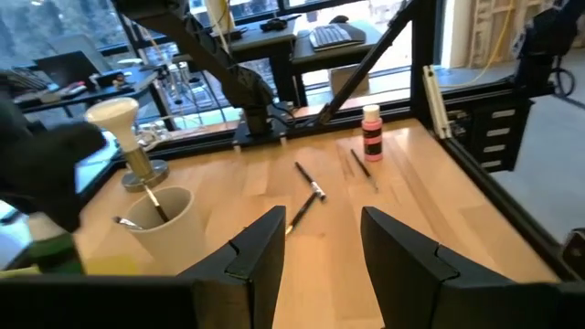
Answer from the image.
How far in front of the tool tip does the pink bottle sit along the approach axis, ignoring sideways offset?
0.408 meters
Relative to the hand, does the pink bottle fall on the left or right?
right
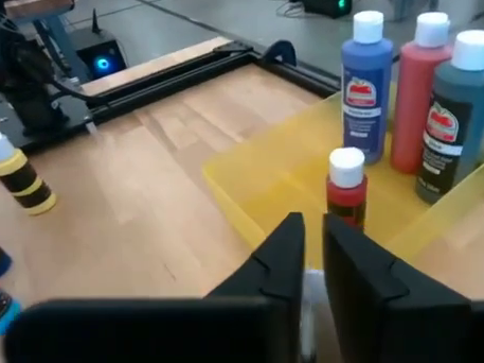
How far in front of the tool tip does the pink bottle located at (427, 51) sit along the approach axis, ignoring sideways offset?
0.227 meters
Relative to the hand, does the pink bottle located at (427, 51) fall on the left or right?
right
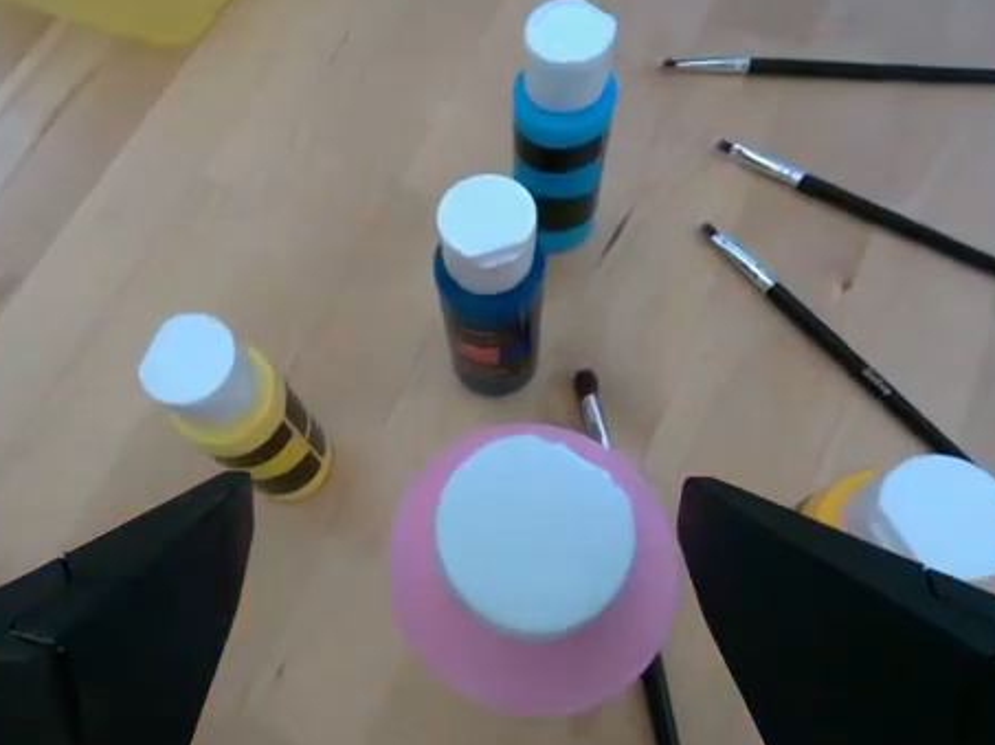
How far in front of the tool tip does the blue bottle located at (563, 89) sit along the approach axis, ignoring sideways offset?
0.137 meters
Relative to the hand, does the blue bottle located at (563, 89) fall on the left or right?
right
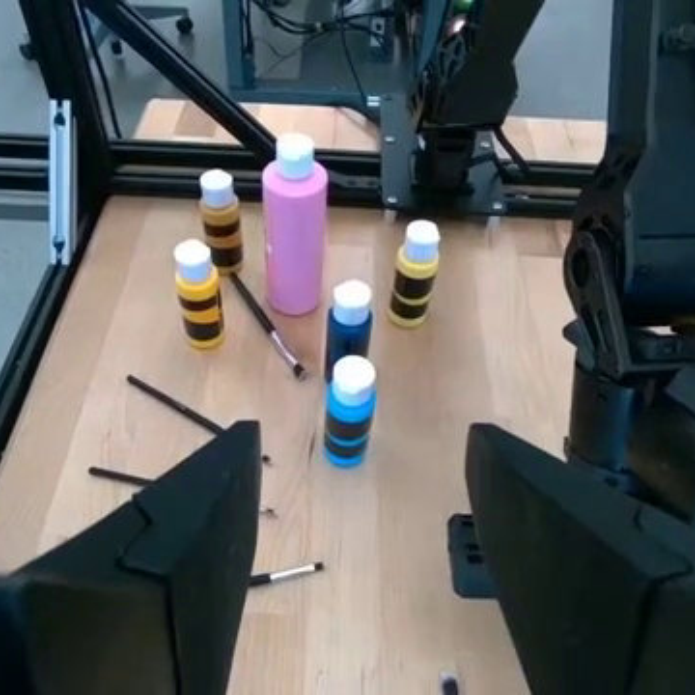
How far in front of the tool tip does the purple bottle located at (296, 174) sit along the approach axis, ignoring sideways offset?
0.378 meters
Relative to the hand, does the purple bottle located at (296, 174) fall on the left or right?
left
